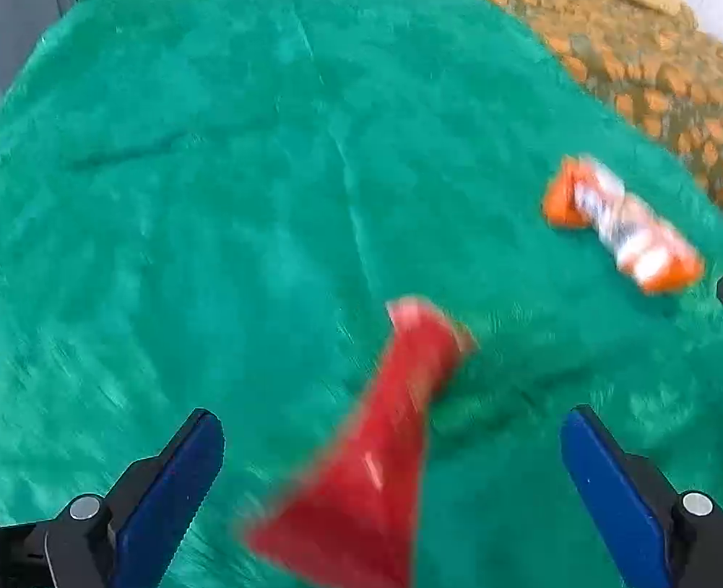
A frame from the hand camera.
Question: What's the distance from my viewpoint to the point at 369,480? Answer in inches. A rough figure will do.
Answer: I'd estimate 4in.

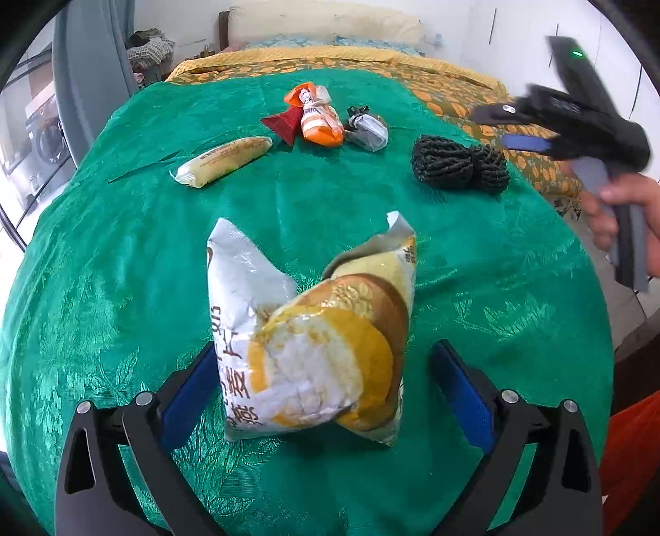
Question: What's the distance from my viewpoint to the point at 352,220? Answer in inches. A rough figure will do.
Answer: I'd estimate 6in.

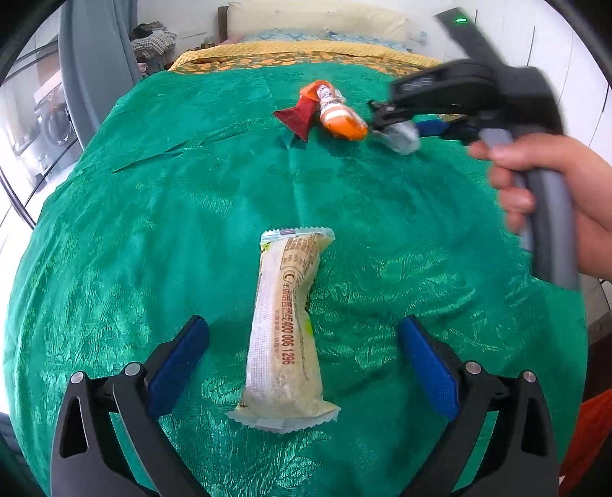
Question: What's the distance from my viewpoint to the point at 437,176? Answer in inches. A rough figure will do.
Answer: I'd estimate 8in.

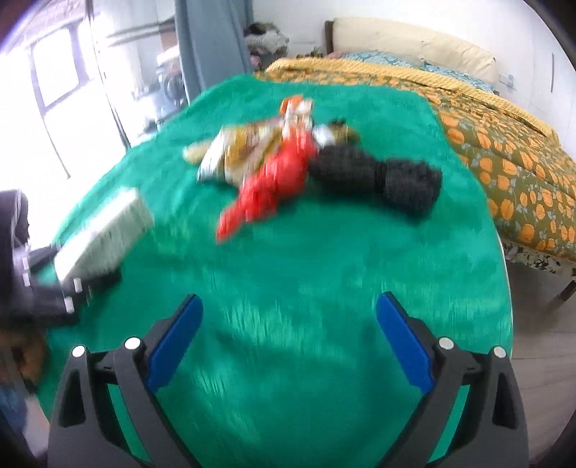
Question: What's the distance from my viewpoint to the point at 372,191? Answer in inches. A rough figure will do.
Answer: I'd estimate 7in.

